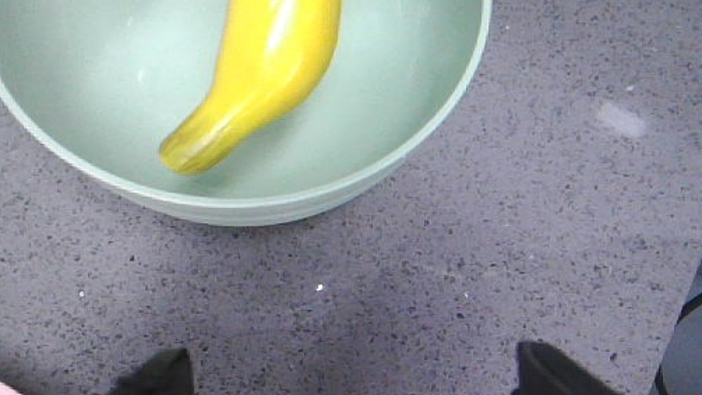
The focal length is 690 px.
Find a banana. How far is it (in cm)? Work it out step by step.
Position in the image: (284, 21)
Opposite edges: (222, 37), (326, 70)
Apparent size = √((326 − 222)² + (70 − 37)²) = 109 px
True size ≈ 4.3 cm
Depth = focal length × true size ÷ apparent size = 690 × 4.3 ÷ 109 = 27.2 cm
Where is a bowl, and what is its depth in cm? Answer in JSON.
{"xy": [96, 18], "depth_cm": 30.3}
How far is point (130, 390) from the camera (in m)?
0.095
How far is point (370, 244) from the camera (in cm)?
33.1
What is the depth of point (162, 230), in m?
0.322
